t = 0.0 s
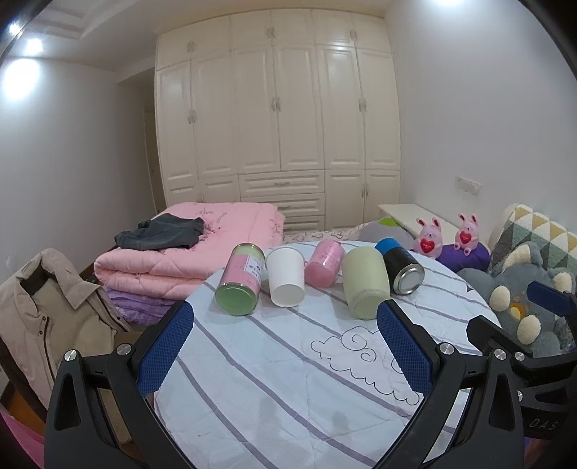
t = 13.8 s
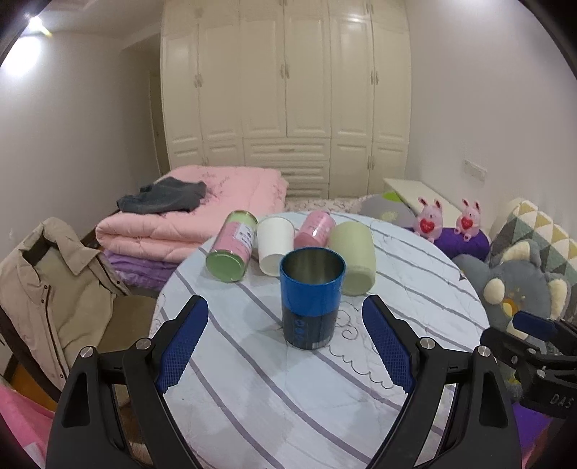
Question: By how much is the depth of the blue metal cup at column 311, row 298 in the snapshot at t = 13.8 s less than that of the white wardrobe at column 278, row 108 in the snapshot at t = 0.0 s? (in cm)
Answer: 154.5 cm

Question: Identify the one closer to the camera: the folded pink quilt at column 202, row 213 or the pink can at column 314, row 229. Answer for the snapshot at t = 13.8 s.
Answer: The pink can

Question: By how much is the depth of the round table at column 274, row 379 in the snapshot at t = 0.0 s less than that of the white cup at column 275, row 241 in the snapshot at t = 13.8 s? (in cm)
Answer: 13.2 cm

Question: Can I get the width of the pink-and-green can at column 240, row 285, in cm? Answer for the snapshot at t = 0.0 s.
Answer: About 6.1 cm

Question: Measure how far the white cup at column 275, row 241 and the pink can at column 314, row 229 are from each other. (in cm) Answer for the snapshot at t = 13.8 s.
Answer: About 7.4 cm

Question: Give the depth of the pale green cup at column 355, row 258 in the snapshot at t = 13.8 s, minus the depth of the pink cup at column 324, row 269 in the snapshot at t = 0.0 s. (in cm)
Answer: -6.5 cm

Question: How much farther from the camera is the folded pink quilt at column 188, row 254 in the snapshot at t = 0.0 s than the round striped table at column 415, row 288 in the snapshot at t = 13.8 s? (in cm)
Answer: 58.4 cm

